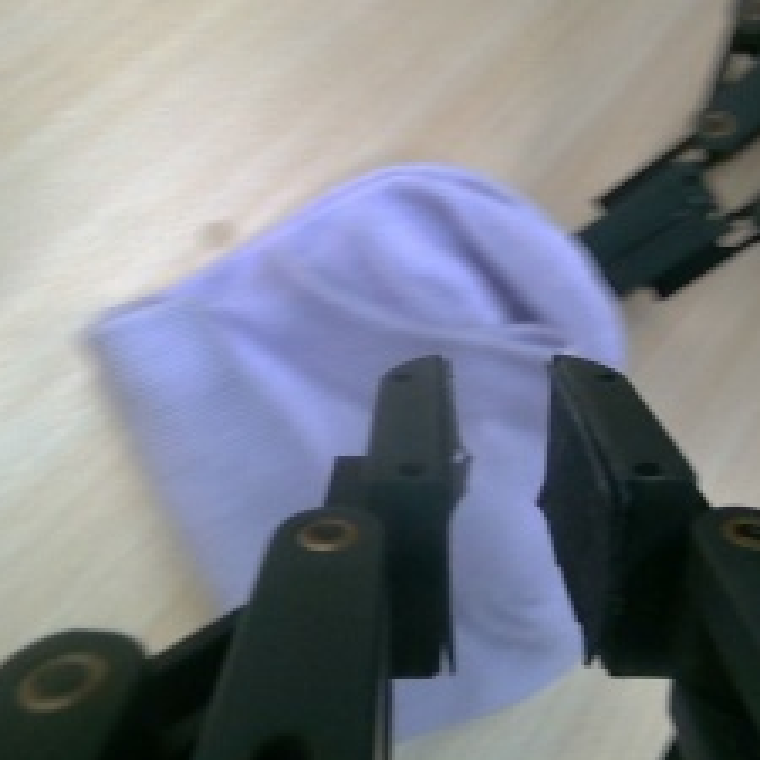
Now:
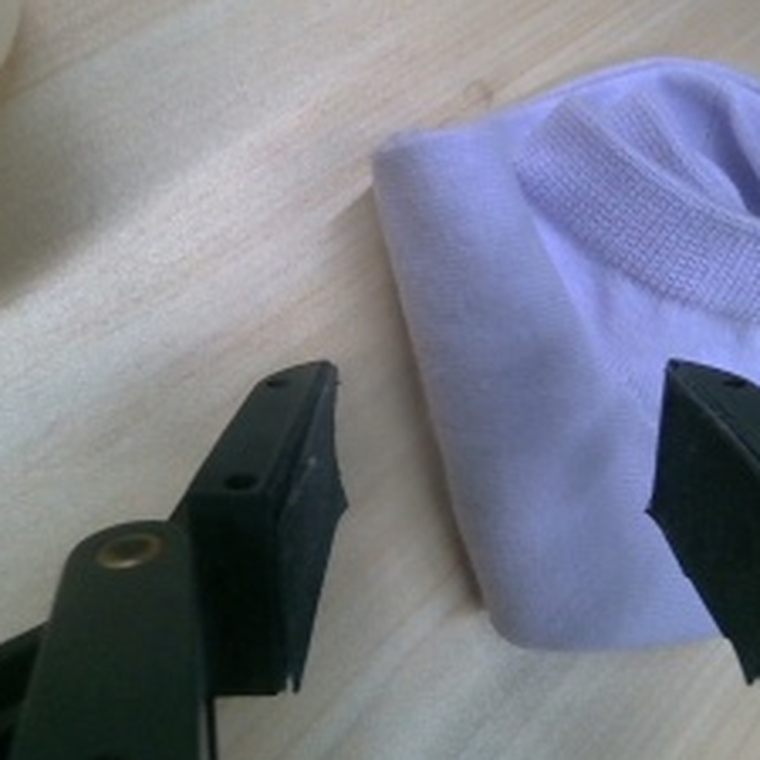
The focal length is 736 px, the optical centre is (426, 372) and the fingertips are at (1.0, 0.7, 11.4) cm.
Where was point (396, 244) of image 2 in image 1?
[126, 411]
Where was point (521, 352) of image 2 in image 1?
[246, 494]
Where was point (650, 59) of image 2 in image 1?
[381, 169]
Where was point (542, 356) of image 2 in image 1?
[268, 493]
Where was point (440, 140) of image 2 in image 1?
[129, 323]
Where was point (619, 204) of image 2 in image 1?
[331, 335]
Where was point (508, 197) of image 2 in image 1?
[200, 362]
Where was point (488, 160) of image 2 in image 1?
[178, 331]
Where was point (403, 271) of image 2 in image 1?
[138, 434]
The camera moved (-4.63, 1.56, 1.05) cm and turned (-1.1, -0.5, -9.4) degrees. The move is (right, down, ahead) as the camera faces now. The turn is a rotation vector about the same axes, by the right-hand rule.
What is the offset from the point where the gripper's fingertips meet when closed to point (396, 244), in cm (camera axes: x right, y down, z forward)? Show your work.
In image 1: (126, 411)
Lens distortion: small
Without the rotation = (126, 411) rotated by (1.1, 0.5, 9.4) degrees = (132, 348)
Shift in x = 132 - 396 = -264 px
Pixels from centre = 132 - 426 = -294 px
Depth = (focal length * move right - pixels from centre * move ahead) / shift = (736 * (-4.63) - (-294) * 1.05) / (-264) = (-3407.68 - (-308.7)) / (-264) = -3098.98 / (-264) = 11.7 cm
Right of the camera = (x - centre x) * depth / focal length = (396 - 426) * 11.7 / 736 = -0.5 cm
Down from the camera = (y - centre y) * depth / focal length = (244 - 372) * 11.7 / 736 = -2.0 cm
Offset = (right, down, depth) - fingertips = (-0.5, -2.0, 11.7) - (1.0, 0.7, 11.4) = (-1.5, -2.7, 0.3) cm
Would closing now pinch that exact spot? no
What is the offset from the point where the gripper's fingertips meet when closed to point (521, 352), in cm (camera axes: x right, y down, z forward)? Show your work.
In image 1: (246, 494)
Lens distortion: small
Without the rotation = (246, 494) rotated by (1.1, 0.5, 9.4) degrees = (237, 449)
Shift in x = 237 - 521 = -284 px
Pixels from centre = 237 - 426 = -189 px
Depth = (focal length * move right - pixels from centre * move ahead) / shift = (736 * (-4.63) - (-189) * 1.05) / (-284) = (-3407.68 - (-198.45)) / (-284) = -3209.23 / (-284) = 11.3 cm
Right of the camera = (x - centre x) * depth / focal length = (521 - 426) * 11.3 / 736 = 1.5 cm
Down from the camera = (y - centre y) * depth / focal length = (352 - 372) * 11.3 / 736 = -0.3 cm
Offset = (right, down, depth) - fingertips = (1.5, -0.3, 11.3) - (1.0, 0.7, 11.4) = (0.5, -1.0, -0.1) cm
Would closing now pinch that exact spot? maybe
